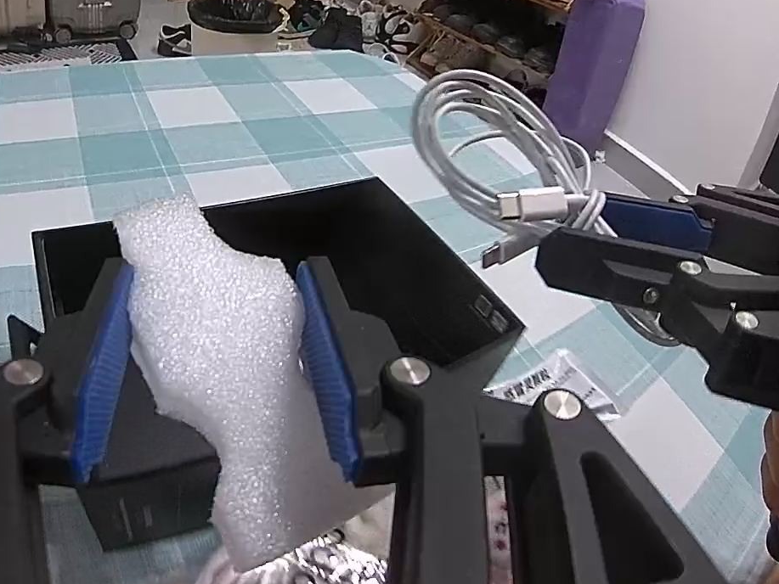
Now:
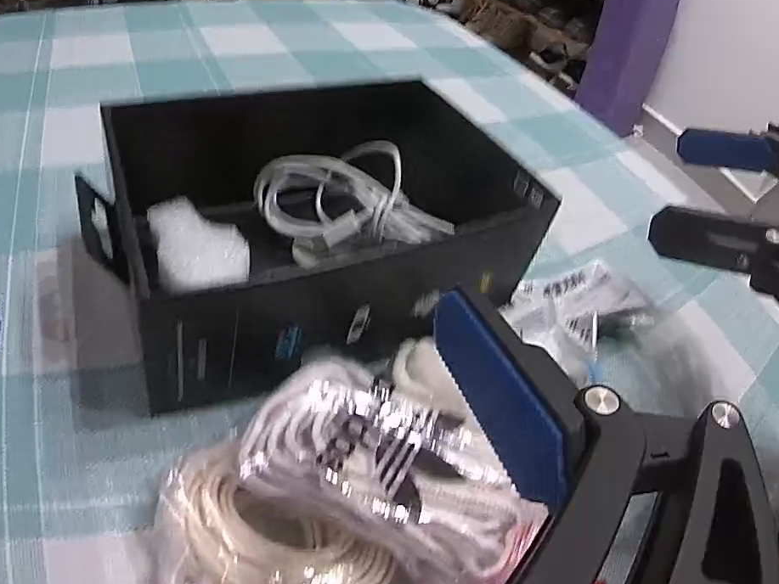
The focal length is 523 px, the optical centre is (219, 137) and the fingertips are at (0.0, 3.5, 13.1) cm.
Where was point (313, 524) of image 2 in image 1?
out of view
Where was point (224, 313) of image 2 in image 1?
[164, 485]
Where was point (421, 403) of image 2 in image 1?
[371, 552]
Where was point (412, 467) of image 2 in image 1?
out of view
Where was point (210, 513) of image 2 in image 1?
out of view
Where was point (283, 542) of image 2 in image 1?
out of view
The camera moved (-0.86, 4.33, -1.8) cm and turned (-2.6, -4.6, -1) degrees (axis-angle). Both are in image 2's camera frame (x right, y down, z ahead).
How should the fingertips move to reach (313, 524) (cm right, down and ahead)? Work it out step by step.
In image 1: out of view, so can't triangulate
Estimated depth ≈ 13.1 cm
Right of the camera ≈ 3.0 cm
Down from the camera ≈ 12.3 cm
Offset = (right, down, depth) - fingertips = (3.0, 12.3, 13.1) - (0.0, 3.5, 13.1) = (3.0, 8.8, 0.0) cm
Between the fingers? no
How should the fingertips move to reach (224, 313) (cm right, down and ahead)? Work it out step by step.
In image 1: (164, 485)
Lens distortion: too large to triangulate
Estimated depth ≈ 15.3 cm
Right of the camera ≈ 0.2 cm
Down from the camera ≈ 5.4 cm
Offset = (right, down, depth) - fingertips = (0.2, 5.4, 15.3) - (0.0, 3.5, 13.1) = (0.2, 1.9, 2.2) cm
Between the fingers? no
